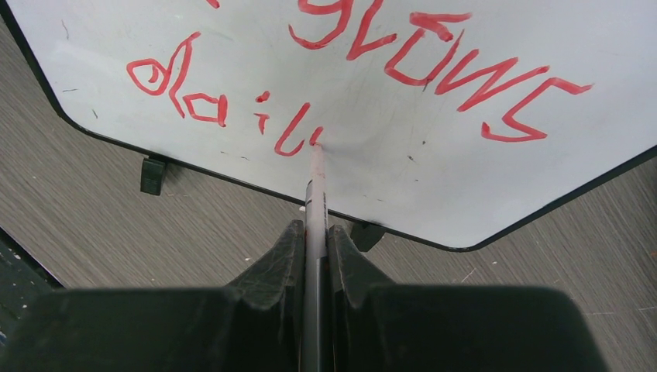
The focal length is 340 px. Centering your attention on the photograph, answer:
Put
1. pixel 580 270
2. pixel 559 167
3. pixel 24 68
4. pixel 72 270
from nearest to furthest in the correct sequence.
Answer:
pixel 559 167 → pixel 24 68 → pixel 72 270 → pixel 580 270

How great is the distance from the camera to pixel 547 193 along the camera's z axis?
18.2cm

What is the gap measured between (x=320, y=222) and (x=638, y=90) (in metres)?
0.131

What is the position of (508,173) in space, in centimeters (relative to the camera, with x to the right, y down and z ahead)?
(9.7, -0.9, 17.5)

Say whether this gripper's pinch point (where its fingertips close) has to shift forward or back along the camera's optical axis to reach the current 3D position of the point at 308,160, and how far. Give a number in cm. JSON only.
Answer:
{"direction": "forward", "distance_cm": 5.0}

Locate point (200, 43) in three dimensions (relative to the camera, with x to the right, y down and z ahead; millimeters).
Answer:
(-54, -64, 145)

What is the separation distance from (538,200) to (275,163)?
15.5 cm

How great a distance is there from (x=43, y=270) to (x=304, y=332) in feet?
0.903

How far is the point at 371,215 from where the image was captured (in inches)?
9.29

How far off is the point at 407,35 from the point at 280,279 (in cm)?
9.9

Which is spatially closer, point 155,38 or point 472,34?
point 472,34

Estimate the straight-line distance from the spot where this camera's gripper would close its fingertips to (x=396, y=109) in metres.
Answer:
0.066

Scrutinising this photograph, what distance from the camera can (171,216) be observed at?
0.861 feet

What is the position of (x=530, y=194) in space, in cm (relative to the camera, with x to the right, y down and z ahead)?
(11.5, 0.2, 18.6)

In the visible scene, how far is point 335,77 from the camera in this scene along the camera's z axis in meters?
0.147

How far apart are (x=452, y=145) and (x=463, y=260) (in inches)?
6.25

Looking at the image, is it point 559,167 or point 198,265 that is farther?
point 198,265

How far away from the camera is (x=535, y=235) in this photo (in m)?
0.290

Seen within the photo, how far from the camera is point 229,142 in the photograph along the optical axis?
0.199 metres

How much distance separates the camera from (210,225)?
26.6 cm

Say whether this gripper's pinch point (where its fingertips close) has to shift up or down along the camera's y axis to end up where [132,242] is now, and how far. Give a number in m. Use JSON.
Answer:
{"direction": "down", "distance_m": 0.023}

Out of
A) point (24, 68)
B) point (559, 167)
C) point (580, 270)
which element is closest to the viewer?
point (559, 167)

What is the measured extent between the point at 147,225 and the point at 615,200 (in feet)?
1.293

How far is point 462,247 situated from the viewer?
0.815 feet

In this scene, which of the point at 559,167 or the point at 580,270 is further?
the point at 580,270

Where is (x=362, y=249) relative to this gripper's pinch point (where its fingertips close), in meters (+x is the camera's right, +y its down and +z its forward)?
(0.033, 0.027, 0.105)

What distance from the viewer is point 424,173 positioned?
0.620 feet
